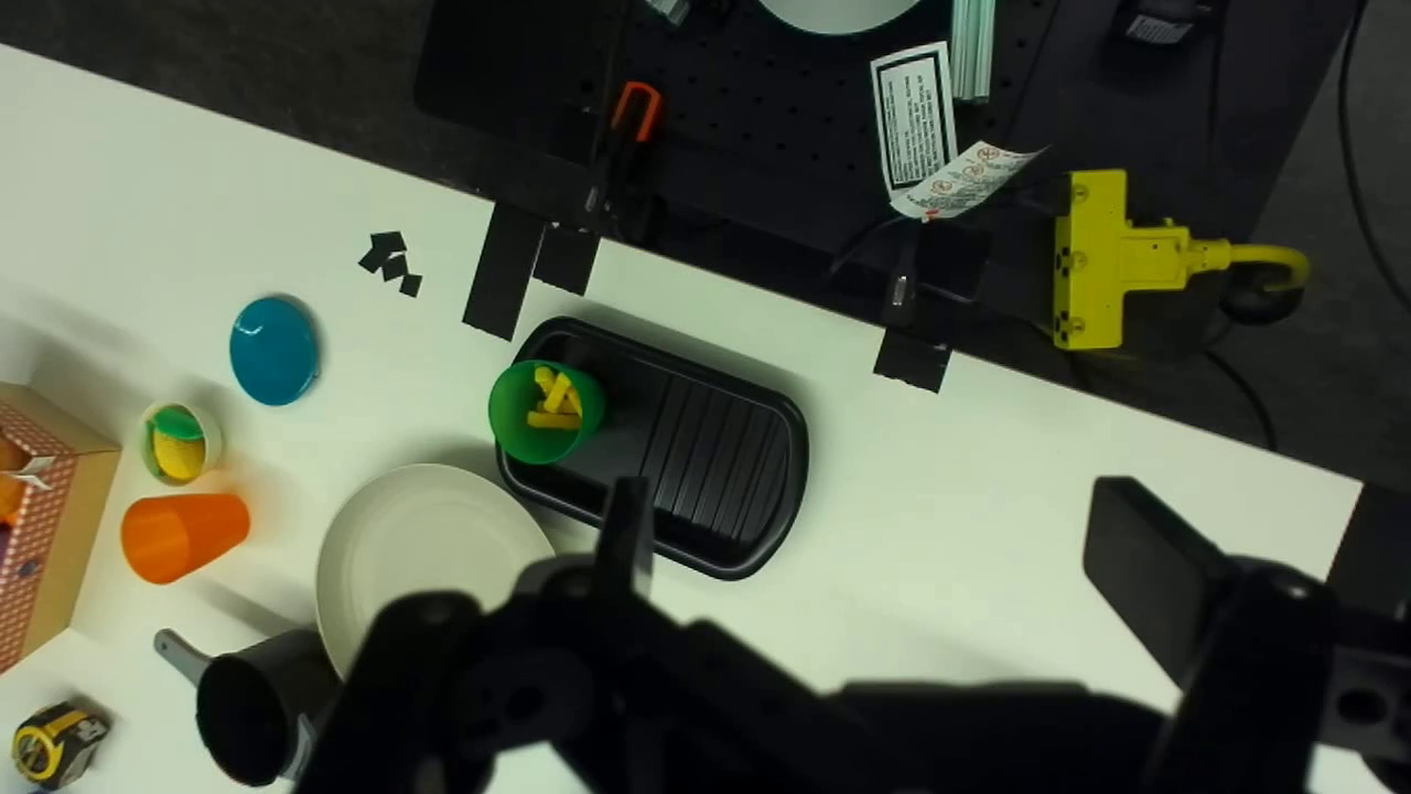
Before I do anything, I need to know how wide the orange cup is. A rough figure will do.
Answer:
About 7 centimetres
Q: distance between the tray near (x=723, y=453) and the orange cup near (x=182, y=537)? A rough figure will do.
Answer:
About 48 centimetres
